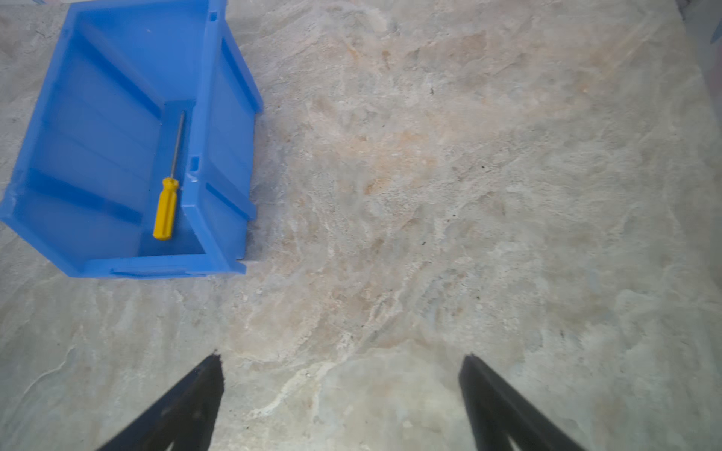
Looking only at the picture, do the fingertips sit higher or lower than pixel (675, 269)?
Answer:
Lower.
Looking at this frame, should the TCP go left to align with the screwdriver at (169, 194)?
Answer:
Yes.
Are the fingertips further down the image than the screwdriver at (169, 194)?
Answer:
Yes.
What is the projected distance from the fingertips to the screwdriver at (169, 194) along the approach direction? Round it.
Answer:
21 cm.
